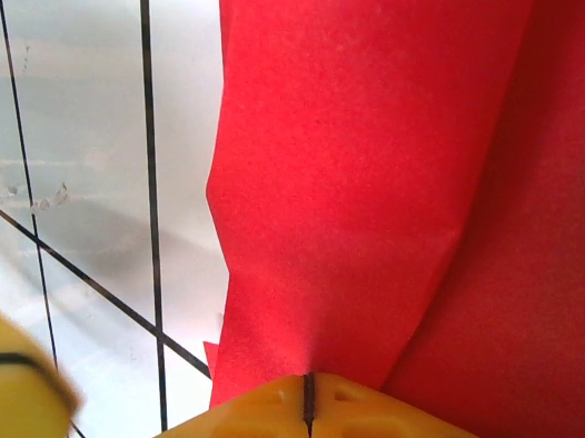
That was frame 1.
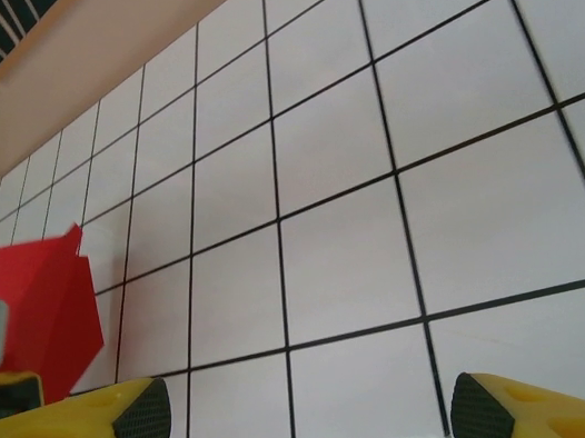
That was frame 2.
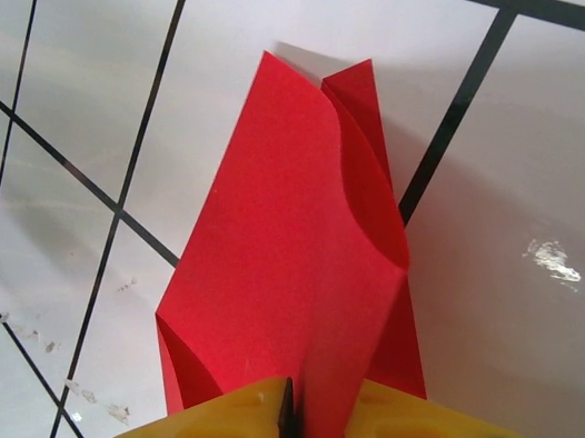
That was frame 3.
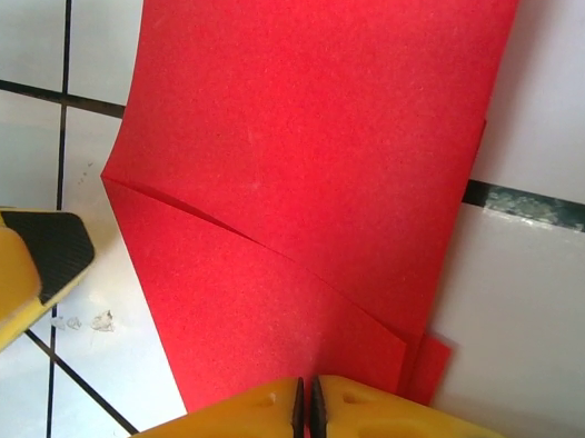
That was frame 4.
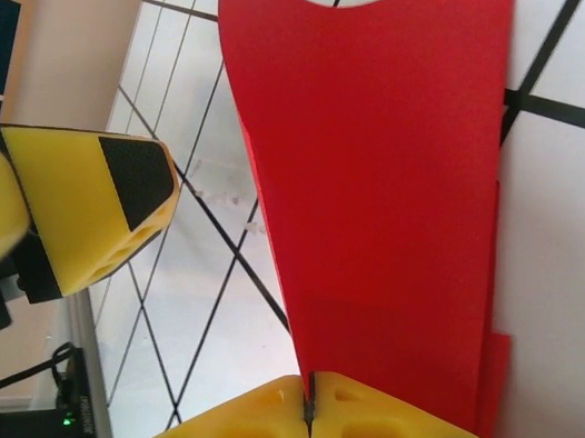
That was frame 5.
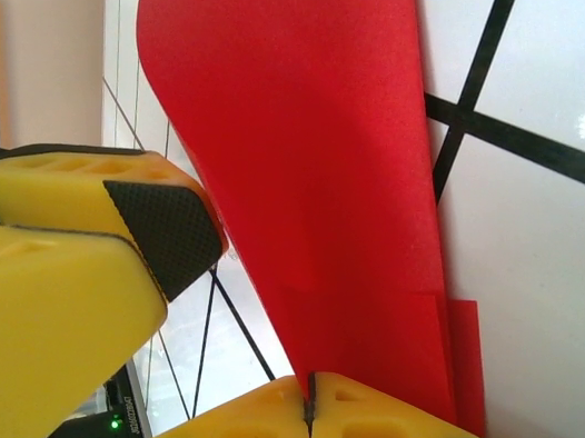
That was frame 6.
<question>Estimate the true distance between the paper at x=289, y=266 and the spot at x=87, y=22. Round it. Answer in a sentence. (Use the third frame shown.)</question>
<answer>The straight-line distance between the paper at x=289, y=266 and the spot at x=87, y=22 is 14 cm.</answer>
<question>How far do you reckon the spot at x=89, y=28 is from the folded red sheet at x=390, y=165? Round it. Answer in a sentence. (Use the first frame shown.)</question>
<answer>The segment joining the spot at x=89, y=28 and the folded red sheet at x=390, y=165 has a length of 11 cm.</answer>
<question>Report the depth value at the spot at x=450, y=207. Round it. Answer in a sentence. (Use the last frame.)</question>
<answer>The spot at x=450, y=207 appears at a camera distance of 8 cm.</answer>
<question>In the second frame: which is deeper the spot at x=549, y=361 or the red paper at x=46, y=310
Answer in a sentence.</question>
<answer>As for the spot at x=549, y=361 and the red paper at x=46, y=310, the farther away is the red paper at x=46, y=310.</answer>
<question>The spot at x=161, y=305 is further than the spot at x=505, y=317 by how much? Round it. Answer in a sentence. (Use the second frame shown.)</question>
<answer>With the spot at x=505, y=317 set to zero depth, the spot at x=161, y=305 sits at 17 cm.</answer>
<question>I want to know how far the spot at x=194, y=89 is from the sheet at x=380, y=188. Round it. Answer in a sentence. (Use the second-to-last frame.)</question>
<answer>In the real scene, the spot at x=194, y=89 and the sheet at x=380, y=188 are separated by 22 cm, point to point.</answer>
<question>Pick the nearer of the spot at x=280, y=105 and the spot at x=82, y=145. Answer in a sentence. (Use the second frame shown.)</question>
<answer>For the spot at x=280, y=105 versus the spot at x=82, y=145, closer to the camera is the spot at x=280, y=105.</answer>
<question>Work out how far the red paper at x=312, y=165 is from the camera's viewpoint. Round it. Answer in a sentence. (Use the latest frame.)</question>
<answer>The red paper at x=312, y=165 is at a depth of 10 cm.</answer>
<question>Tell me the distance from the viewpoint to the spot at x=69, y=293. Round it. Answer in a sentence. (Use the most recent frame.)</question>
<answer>Judging by eye, the spot at x=69, y=293 is 6 cm from the camera.</answer>
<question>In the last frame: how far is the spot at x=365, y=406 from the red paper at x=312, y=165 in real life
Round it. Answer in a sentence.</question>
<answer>Going straight from the red paper at x=312, y=165 to the spot at x=365, y=406 covers 5 cm.</answer>
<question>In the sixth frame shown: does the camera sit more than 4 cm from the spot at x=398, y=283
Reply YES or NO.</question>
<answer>YES</answer>
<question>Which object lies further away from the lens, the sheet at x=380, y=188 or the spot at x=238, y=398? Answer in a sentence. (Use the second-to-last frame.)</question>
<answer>Between the sheet at x=380, y=188 and the spot at x=238, y=398, the one lying at greater depth is the sheet at x=380, y=188.</answer>
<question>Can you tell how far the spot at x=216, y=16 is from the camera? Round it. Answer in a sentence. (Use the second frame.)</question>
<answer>The camera depth at the spot at x=216, y=16 is 51 cm.</answer>
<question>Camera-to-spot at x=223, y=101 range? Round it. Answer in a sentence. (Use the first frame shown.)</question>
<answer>The depth of the spot at x=223, y=101 is 9 cm.</answer>
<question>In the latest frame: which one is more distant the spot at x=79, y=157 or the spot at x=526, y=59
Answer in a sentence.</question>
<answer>Between the spot at x=79, y=157 and the spot at x=526, y=59, the object deeper in the scene is the spot at x=79, y=157.</answer>
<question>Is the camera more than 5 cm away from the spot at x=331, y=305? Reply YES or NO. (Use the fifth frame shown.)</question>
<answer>YES</answer>
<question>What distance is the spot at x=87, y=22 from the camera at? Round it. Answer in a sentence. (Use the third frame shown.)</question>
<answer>Relative to the camera, the spot at x=87, y=22 sits at a depth of 18 cm.</answer>
